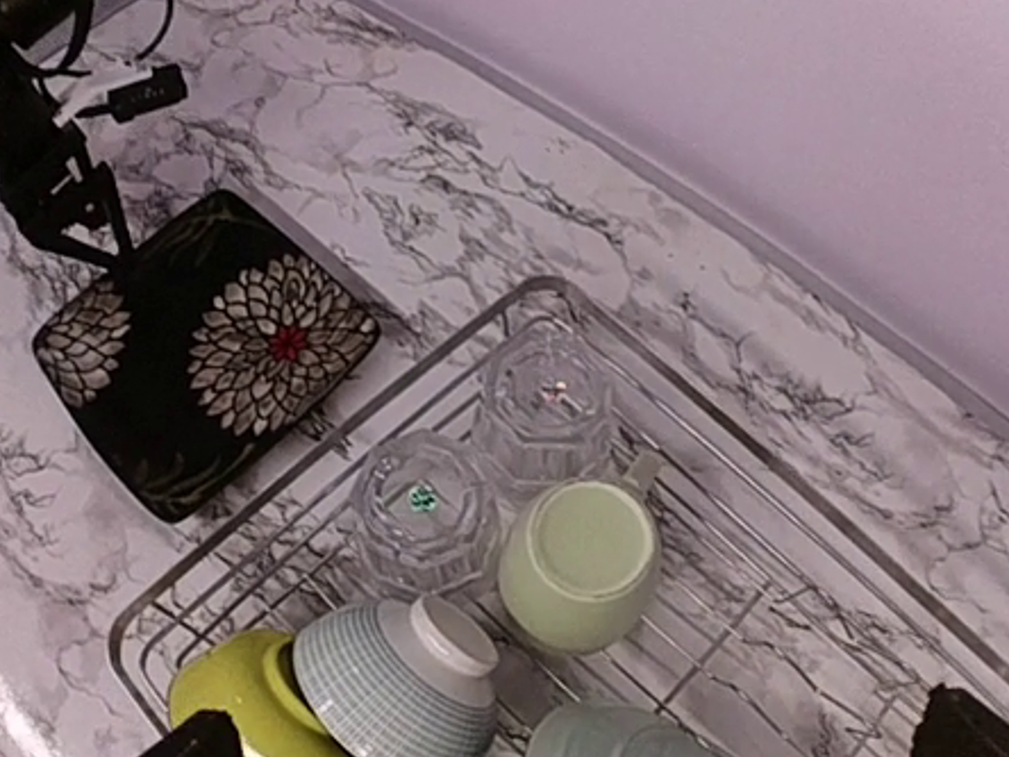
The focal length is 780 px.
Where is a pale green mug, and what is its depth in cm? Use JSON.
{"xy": [580, 564], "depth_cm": 33.3}
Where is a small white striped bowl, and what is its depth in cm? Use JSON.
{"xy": [403, 689], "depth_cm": 31.3}
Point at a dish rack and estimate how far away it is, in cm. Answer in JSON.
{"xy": [801, 501], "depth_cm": 49.7}
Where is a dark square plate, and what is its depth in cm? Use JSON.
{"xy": [198, 348], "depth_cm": 48.8}
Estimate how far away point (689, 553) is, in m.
0.472
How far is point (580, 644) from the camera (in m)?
0.359
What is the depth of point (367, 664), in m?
0.315
